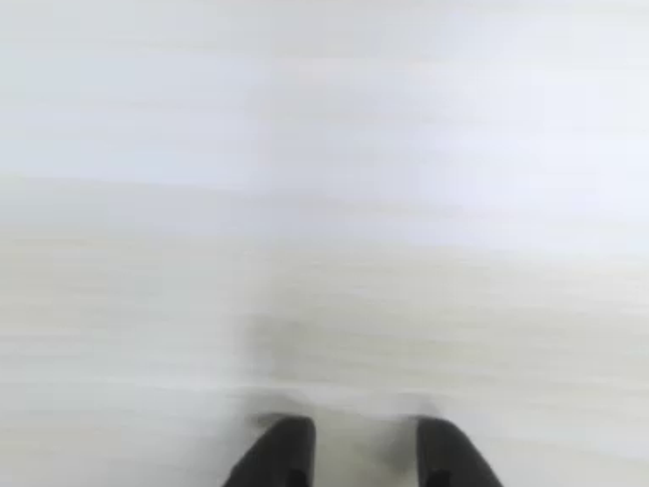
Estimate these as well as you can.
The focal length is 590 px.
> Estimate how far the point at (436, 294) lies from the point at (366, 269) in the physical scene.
The vector from the point at (366, 269) to the point at (436, 294) has a length of 1.5 cm.
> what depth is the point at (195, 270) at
In camera coordinates, the point at (195, 270) has a depth of 11.6 cm.
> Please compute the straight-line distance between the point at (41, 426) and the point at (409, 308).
From the point at (41, 426) to the point at (409, 308) it is 7.6 cm.
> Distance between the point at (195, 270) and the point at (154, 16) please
The segment joining the point at (195, 270) and the point at (154, 16) has a length of 4.9 cm.
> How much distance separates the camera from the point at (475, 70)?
The distance between the camera and the point at (475, 70) comes out to 11.6 cm.
